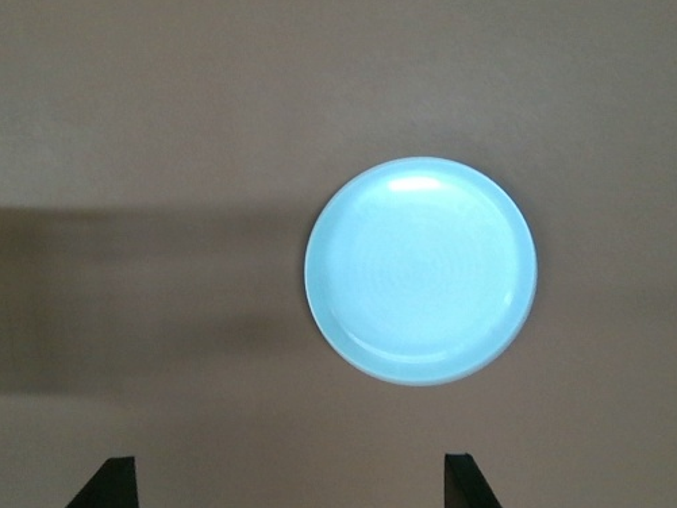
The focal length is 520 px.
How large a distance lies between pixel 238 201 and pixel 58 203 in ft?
0.513

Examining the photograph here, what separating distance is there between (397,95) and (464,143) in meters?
0.065

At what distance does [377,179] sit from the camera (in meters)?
0.425

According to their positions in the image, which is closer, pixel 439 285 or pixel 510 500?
pixel 439 285

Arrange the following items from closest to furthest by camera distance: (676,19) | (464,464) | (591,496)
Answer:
(464,464), (676,19), (591,496)

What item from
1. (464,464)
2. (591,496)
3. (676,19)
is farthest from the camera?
(591,496)

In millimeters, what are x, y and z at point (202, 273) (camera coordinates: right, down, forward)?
(-118, 17, 447)

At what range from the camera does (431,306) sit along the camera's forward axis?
442 mm

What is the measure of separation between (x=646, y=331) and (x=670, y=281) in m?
0.046

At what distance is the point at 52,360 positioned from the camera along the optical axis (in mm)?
464

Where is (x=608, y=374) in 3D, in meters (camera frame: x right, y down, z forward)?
(0.231, 0.104, 0.447)

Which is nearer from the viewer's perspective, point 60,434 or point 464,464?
point 464,464

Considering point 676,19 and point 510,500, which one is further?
point 510,500

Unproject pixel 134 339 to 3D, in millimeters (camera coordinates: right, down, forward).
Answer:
(-182, 77, 458)

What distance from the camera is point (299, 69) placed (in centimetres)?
41.9

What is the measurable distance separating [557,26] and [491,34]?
0.164 ft

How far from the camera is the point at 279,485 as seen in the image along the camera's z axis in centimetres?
47.5

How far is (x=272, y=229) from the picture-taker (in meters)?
0.439

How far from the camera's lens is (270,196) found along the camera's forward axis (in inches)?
17.15

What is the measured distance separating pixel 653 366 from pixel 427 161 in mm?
261

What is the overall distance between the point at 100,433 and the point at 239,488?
0.459 feet

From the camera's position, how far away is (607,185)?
42.4cm

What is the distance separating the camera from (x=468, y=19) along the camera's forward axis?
410mm
